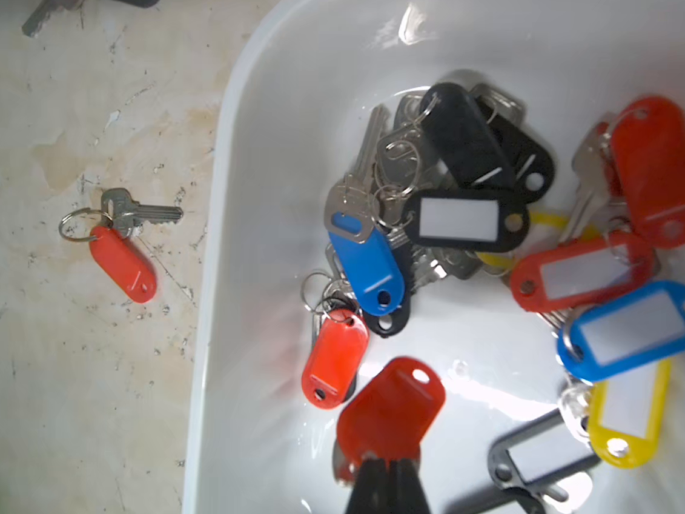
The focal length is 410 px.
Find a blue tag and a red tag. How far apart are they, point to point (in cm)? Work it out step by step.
Blue tag: pixel (654, 323), depth ≈ 13.9 cm
Red tag: pixel (125, 265), depth ≈ 21.8 cm
Difference in the image plane ≈ 22.9 cm
Depth difference = 21.8 - 13.9 = 7.9 cm
Distance = sqrt(difference in the image plane^2 + depth difference^2) = sqrt(22.9^2 + 7.9^2) = 24.2 cm
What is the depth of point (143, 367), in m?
0.228
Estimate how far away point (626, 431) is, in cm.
14.8
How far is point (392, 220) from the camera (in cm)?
16.8
